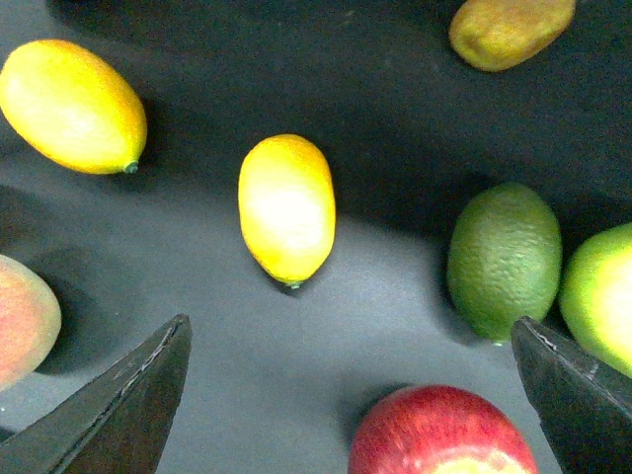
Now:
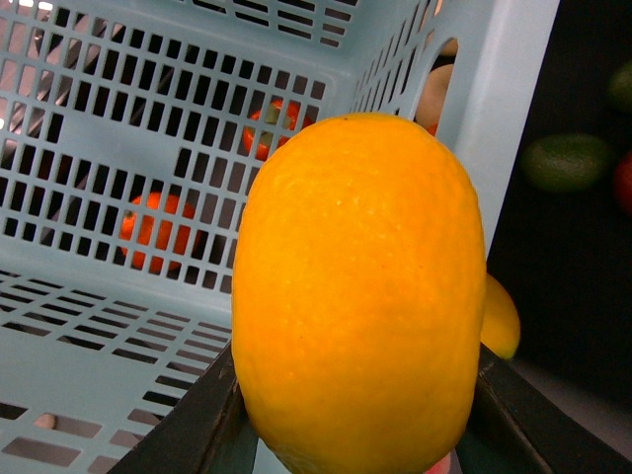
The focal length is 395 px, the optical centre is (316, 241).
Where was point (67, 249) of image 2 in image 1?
out of view
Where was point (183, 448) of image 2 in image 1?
on the gripper
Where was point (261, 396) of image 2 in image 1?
moved
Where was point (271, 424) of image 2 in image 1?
moved
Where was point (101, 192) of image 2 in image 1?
out of view
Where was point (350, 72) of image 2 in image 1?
out of view
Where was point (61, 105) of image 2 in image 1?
out of view
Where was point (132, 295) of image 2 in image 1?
out of view
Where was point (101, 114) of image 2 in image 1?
out of view
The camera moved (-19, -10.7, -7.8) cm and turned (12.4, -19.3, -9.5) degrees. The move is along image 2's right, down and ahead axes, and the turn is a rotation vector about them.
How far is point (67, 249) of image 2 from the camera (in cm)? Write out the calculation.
Same point in image 1: out of view, so can't triangulate
Estimated depth ~ 30.3 cm
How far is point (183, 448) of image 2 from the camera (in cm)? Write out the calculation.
Same point in image 1: it moves with the camera, so can't triangulate
Estimated depth ~ 6.2 cm
